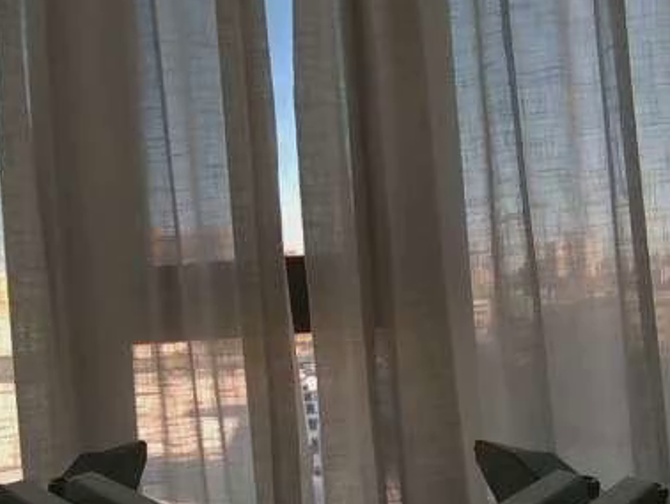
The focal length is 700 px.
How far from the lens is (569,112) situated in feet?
3.92

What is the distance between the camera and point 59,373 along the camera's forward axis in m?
0.97

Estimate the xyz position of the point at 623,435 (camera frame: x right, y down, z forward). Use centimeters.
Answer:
(44.9, 28.8, 111.3)

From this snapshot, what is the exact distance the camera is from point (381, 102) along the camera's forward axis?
3.644ft

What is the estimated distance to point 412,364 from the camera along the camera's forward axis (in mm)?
1077

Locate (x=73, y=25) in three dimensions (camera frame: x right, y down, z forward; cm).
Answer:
(-39.2, -33.9, 103.8)

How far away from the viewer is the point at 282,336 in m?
1.04

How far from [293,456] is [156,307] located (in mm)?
300

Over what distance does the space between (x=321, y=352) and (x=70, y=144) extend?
483 mm

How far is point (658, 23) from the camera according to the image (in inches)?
48.41

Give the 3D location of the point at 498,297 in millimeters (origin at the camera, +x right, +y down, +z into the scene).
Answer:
(254, 72, 1112)

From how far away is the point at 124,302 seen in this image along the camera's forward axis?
1018mm

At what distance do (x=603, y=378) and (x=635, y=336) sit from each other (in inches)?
3.41

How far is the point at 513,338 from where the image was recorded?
1105 millimetres

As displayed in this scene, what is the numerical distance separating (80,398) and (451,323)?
56.7 centimetres

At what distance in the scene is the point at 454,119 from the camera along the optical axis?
44.78 inches

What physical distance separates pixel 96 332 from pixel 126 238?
14.7 cm

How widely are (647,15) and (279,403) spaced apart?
0.89 meters

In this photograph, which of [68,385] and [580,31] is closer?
[68,385]
